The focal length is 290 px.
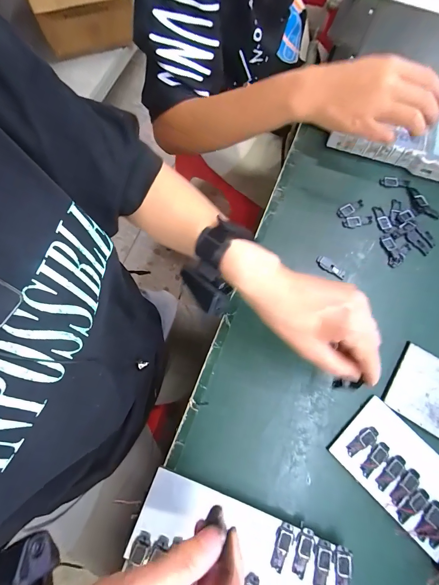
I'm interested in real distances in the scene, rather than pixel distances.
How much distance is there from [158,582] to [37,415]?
133 mm

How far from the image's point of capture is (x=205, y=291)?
0.300m

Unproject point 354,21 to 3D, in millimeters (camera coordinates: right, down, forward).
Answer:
(184, -370, 394)

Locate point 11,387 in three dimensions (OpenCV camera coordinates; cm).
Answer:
(-13.8, 6.3, 19.2)

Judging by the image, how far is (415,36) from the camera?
36.6cm

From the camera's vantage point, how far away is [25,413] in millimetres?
202

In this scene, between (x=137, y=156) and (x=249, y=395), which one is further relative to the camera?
(x=249, y=395)

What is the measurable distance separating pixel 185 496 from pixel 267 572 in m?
0.100

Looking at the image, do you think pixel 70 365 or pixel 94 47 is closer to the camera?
pixel 70 365

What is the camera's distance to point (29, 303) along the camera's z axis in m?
0.191

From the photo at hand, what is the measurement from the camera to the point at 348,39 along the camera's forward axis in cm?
41.4

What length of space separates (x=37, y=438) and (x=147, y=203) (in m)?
0.230

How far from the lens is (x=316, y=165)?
1.369ft

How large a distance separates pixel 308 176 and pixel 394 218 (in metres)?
0.130

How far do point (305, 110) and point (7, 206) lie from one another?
0.322 m

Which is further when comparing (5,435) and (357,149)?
(357,149)

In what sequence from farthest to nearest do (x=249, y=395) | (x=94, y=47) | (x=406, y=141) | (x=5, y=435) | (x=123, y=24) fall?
(x=94, y=47), (x=123, y=24), (x=406, y=141), (x=249, y=395), (x=5, y=435)

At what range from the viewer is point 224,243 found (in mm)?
272

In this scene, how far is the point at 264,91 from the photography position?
35.6 centimetres

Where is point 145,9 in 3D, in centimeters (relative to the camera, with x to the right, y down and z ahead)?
(-9.4, -36.1, 37.0)

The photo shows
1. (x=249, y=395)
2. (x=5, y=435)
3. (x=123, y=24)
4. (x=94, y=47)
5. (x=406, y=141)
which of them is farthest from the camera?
(x=94, y=47)

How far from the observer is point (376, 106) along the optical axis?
31.7cm

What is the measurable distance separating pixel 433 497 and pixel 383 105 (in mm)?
414
